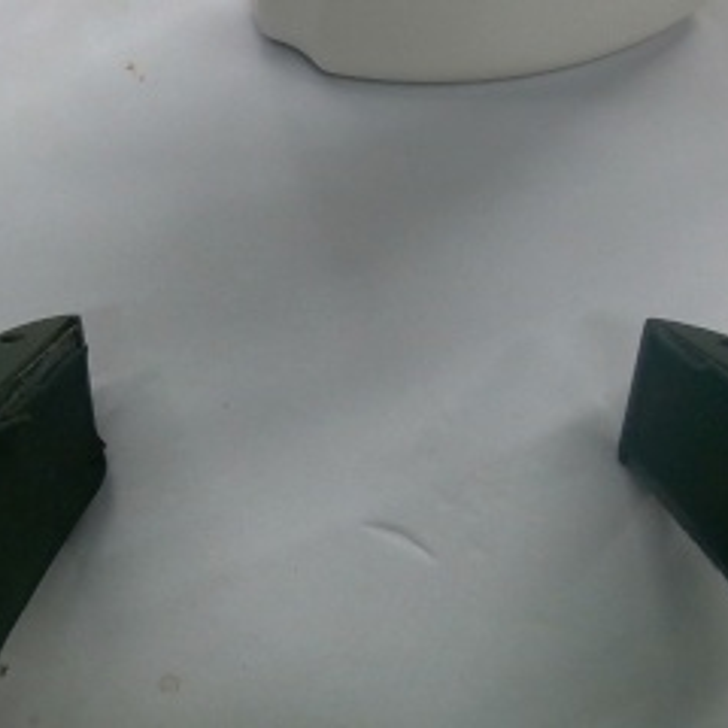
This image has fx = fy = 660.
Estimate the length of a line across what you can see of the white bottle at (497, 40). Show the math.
Real span: about 7.7 cm
Endpoints: (280, 40), (638, 40)
Apparent span = 638 - 280 = 358 px
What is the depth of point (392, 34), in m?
0.128
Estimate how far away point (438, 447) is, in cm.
10.3
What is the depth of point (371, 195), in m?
0.123
